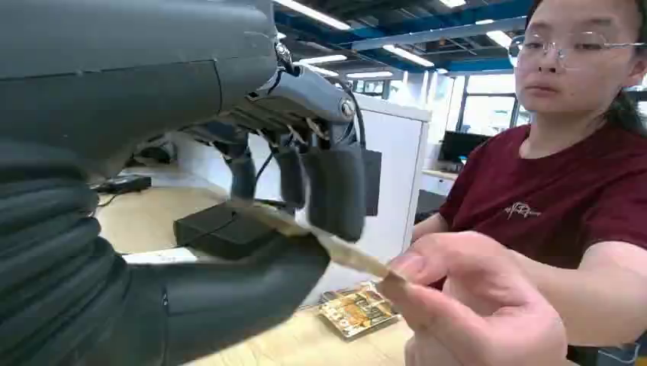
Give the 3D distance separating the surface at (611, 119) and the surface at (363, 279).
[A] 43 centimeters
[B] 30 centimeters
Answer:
A
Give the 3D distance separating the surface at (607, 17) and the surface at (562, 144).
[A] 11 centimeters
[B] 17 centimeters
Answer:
B
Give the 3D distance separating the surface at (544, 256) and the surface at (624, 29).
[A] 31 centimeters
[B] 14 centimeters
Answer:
A
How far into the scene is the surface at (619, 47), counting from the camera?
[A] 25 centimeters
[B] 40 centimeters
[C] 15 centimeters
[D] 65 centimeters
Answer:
B
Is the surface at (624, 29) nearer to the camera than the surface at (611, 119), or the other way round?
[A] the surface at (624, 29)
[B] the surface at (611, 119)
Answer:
A
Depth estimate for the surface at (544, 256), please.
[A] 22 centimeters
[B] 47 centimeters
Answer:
B
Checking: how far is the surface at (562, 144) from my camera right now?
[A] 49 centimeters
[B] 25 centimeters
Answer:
A
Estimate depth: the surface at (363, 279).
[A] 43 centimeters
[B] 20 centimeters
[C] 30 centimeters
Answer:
A
